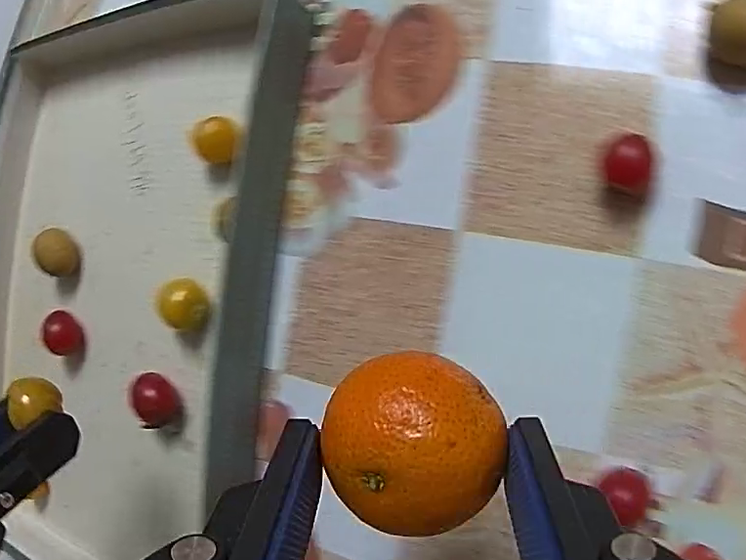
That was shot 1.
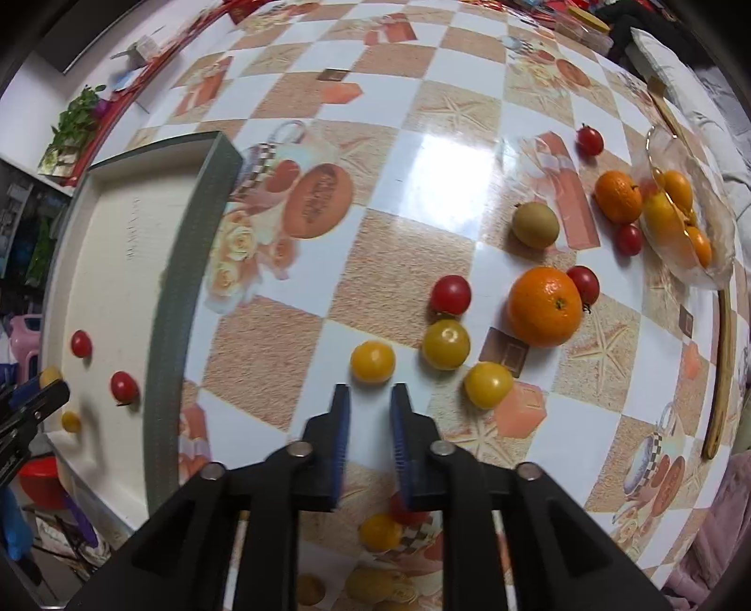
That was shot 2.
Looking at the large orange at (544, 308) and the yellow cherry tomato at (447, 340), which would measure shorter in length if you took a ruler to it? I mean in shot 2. yellow cherry tomato
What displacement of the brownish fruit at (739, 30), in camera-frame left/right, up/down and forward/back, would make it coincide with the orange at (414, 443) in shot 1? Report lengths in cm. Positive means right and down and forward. -10.5, +11.0, -5.5
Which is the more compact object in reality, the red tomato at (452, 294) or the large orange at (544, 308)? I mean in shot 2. red tomato
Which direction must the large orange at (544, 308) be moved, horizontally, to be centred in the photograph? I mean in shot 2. left
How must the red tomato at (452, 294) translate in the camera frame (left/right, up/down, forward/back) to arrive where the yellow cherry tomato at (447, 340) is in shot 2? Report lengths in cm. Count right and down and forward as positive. -0.4, +2.1, -0.4
